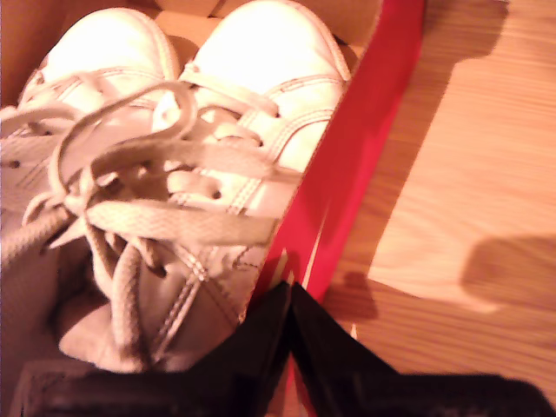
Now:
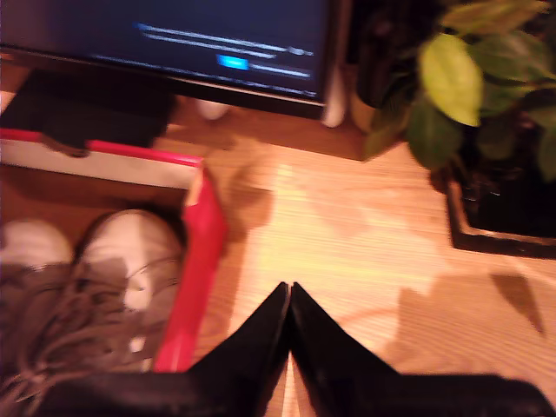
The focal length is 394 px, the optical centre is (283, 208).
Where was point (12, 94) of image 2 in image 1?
out of view
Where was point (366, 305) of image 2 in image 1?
out of view
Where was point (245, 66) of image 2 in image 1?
out of view
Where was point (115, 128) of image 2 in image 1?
out of view
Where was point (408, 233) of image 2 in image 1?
out of view
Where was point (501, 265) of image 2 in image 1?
out of view
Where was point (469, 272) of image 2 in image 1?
out of view
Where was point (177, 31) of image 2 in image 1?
out of view
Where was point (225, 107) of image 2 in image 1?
out of view
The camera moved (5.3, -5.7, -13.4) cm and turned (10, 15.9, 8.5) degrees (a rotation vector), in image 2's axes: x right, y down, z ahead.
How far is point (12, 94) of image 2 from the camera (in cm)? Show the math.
Same point in image 1: out of view, so can't triangulate
Estimated depth ~ 46.7 cm
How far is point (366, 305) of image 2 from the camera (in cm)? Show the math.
Same point in image 1: out of view, so can't triangulate
Estimated depth ~ 33.4 cm
